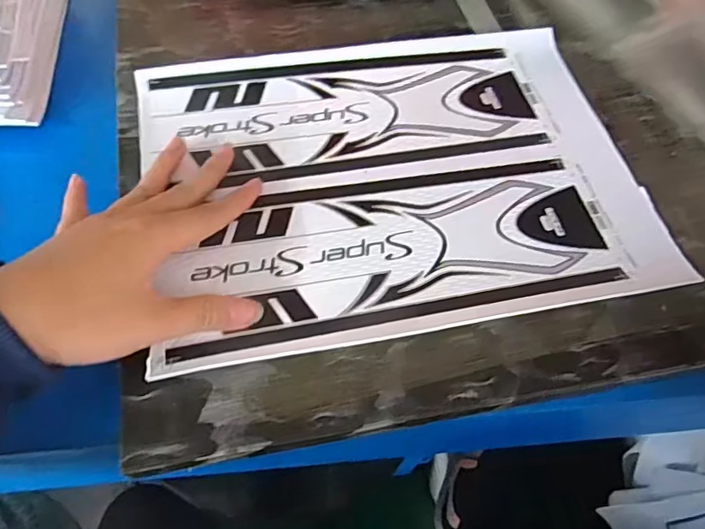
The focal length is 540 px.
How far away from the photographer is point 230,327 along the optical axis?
0.28m

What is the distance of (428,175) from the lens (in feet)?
1.20

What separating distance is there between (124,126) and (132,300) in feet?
0.55

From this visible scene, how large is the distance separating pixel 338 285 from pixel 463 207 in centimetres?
9.9

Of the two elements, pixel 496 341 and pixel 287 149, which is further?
pixel 287 149

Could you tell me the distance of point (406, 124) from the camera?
384 mm

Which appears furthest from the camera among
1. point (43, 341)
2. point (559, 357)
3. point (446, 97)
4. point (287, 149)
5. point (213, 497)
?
point (213, 497)

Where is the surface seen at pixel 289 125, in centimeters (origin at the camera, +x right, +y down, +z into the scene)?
(-4.4, -9.7, 37.4)

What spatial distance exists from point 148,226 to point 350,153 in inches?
5.90

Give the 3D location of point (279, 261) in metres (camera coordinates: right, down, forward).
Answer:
(-0.043, -0.002, 0.316)

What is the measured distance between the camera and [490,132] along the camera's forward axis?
390 millimetres

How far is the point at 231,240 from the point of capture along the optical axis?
1.053ft

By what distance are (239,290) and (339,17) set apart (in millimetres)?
265

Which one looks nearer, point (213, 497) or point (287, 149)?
point (287, 149)

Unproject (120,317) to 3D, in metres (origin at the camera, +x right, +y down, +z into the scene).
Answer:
(-0.109, 0.025, 0.247)

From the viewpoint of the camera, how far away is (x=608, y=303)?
0.32 m

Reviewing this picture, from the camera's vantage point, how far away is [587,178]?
36.9 centimetres

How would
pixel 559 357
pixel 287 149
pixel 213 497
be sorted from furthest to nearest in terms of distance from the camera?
pixel 213 497 > pixel 287 149 > pixel 559 357

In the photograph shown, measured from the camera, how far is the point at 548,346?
30.1 centimetres

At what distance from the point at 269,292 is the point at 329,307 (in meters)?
0.04

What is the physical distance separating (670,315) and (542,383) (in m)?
0.09

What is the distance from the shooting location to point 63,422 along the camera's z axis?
26.8 centimetres
